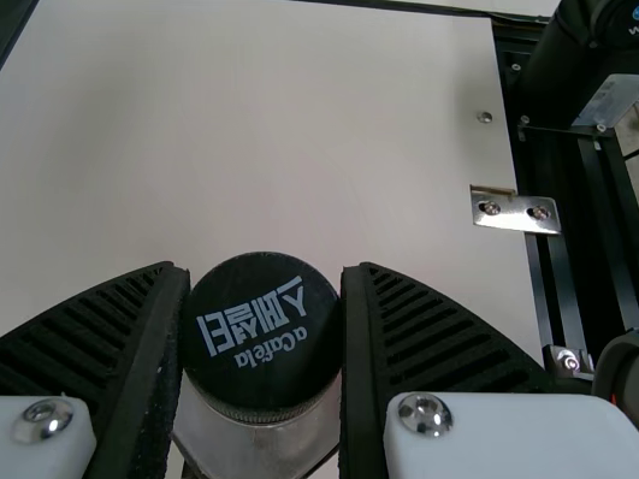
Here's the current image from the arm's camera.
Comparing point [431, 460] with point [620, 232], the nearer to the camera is point [431, 460].
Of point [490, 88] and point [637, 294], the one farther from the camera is point [490, 88].
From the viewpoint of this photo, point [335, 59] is 0.452 metres away.
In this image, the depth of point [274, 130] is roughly 0.402 metres.
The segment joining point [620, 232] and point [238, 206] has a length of 0.307 metres.
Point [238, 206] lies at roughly 0.362 metres from the camera.
